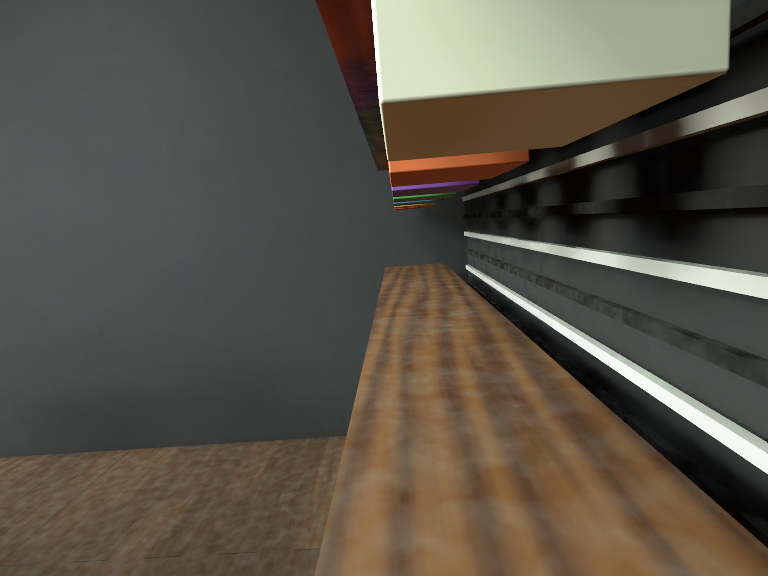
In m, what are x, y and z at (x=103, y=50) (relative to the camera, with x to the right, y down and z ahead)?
(-1.283, -1.086, 2.049)

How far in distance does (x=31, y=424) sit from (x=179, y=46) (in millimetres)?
2043

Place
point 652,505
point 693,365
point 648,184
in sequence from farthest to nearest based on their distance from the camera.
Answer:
point 648,184 > point 693,365 > point 652,505

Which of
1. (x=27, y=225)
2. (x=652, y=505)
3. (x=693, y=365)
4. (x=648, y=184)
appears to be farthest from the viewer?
(x=27, y=225)

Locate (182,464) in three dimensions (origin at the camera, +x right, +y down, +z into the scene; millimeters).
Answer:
(-961, 842, 2138)

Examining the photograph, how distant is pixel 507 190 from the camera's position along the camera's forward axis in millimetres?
1293

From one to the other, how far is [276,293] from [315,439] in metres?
0.770

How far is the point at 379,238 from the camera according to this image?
214.1cm

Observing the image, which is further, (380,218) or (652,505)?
(380,218)

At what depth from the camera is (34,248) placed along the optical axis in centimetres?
219.4

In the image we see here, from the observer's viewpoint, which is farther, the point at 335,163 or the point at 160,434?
the point at 160,434

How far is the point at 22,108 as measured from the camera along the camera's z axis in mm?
2097

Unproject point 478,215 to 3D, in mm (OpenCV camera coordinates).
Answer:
(342, -263, 1624)

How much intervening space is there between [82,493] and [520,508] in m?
2.296

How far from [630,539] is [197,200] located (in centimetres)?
221.2

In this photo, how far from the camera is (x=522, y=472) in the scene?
0.348m

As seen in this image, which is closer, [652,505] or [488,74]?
[488,74]

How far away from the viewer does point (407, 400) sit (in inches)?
19.91

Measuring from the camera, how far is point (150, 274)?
86.51 inches

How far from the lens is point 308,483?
6.210 feet

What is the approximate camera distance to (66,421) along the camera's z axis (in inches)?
91.49

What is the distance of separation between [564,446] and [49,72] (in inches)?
104.27

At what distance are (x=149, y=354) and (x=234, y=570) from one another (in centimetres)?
122.2
